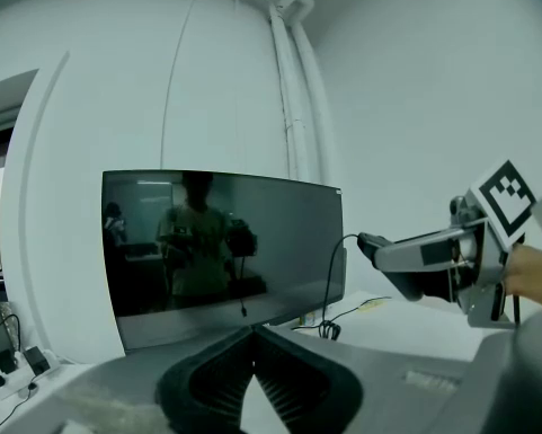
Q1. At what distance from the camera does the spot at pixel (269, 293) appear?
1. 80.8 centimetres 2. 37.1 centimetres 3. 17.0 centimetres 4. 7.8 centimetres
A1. 2

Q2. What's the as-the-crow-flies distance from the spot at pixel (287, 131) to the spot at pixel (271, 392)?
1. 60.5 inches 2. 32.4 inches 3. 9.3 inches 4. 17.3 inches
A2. 2

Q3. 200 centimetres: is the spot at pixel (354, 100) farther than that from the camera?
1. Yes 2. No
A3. 2

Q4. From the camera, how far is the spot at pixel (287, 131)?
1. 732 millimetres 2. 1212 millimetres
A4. 1

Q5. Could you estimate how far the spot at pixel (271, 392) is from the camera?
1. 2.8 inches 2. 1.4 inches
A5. 1

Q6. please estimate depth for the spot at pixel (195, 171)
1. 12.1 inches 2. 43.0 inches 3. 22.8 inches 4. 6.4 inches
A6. 1

